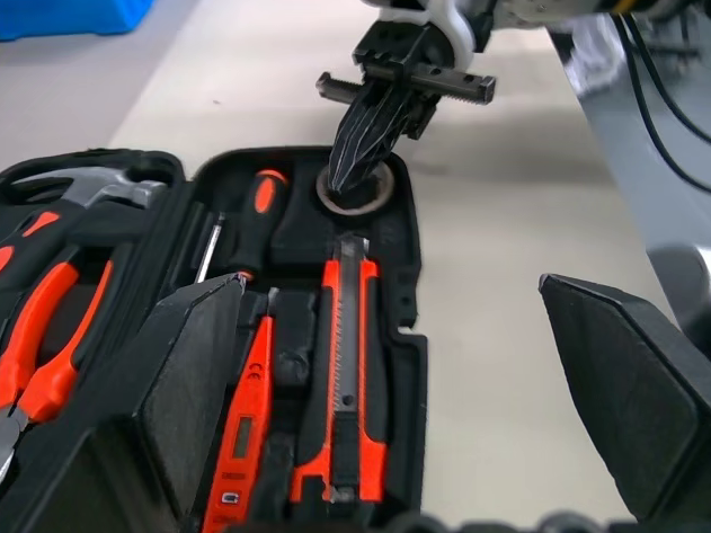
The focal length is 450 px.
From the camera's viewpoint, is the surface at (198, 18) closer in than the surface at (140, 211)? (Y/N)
N
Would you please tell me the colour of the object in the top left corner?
Bright blue
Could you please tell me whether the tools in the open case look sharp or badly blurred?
Reasonably sharp
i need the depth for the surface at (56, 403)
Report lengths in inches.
7.9
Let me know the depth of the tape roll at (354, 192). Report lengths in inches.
10.6
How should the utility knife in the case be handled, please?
Keep the blade retracted and hold it by the handle.
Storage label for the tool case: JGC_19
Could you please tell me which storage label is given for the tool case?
JGC_19
